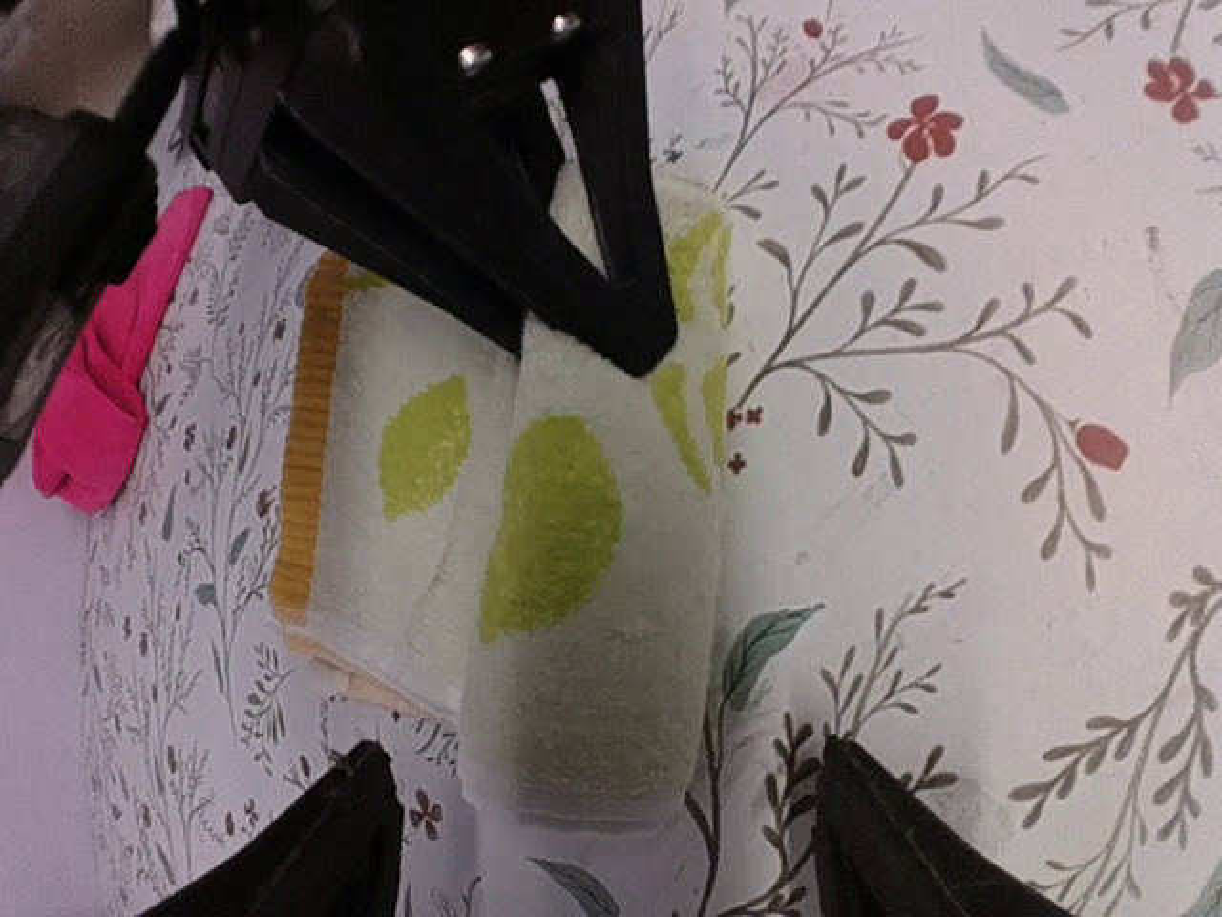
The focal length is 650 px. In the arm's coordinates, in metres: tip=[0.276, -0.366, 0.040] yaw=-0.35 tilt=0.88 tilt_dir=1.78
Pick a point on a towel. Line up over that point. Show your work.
Towel: pixel (90, 428)
Where the gripper would land: (609, 778)
Error right in the picture: about -0.390 m
Error up in the picture: about 0.125 m
Picture right, in the arm's axes = (cos(yaw), sin(yaw)) = (cos(-0.35), sin(-0.35)) = (0.939, -0.343)
Picture up, in the arm's axes = (-sin(yaw), cos(yaw)) = (0.343, 0.939)
Move = error right * picture right + error up * picture up = -0.390 * (0.939, -0.343) + 0.125 * (0.343, 0.939) = (-0.323, 0.251) m
New position = tip + move = (0.276, -0.366) + (-0.323, 0.251) = (-0.047, -0.115) m
Length of the move = sqrt((-0.323)^2 + 0.251^2) = 0.409 m
Lined up already (within 0.02 m)? 0.409 >= 0.02, so no
